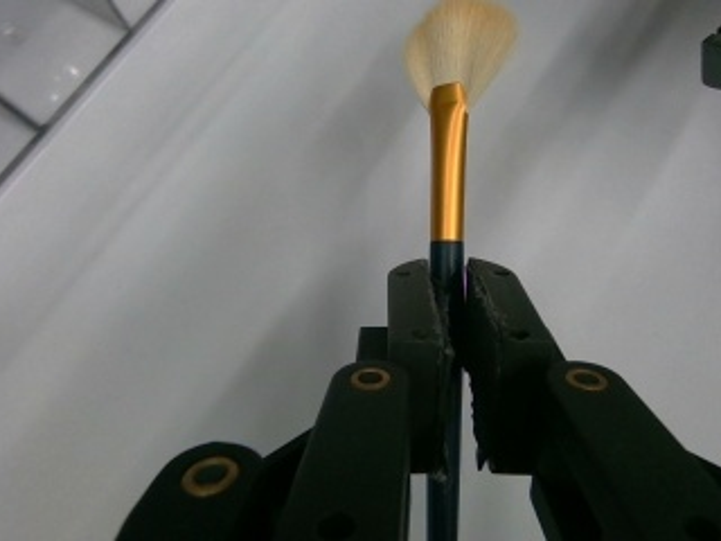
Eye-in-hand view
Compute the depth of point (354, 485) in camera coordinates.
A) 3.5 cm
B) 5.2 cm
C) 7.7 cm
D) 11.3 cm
B

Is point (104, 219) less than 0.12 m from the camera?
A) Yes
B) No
B

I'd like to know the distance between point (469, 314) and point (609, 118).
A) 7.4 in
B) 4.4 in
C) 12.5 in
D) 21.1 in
B

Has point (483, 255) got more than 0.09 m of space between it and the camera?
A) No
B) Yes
B

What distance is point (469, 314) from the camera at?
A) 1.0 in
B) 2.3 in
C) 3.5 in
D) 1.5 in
C

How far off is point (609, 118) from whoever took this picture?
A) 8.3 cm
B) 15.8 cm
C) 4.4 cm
B

